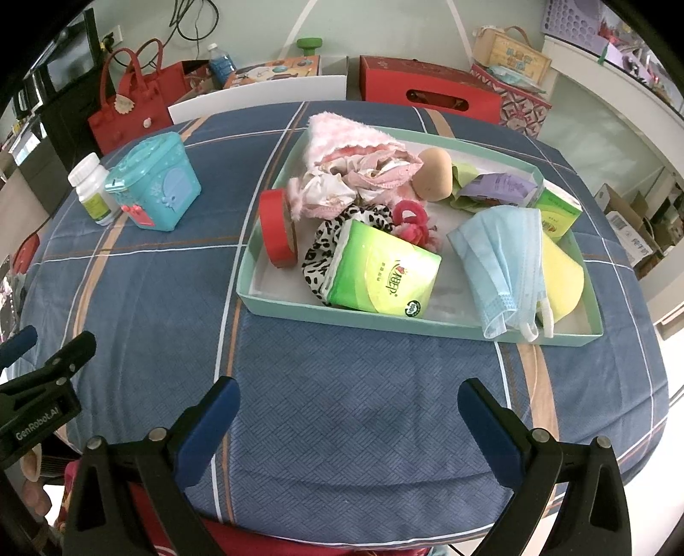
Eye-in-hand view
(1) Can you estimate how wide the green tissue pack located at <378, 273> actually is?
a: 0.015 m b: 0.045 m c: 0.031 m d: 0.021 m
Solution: b
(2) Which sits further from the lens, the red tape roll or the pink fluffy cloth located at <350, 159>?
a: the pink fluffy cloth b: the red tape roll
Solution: a
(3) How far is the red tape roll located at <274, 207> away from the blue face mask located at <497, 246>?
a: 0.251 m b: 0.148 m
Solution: b
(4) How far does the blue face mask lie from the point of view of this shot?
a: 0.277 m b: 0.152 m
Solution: b
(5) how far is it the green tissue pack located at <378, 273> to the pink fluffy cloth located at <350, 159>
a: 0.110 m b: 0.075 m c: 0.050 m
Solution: a
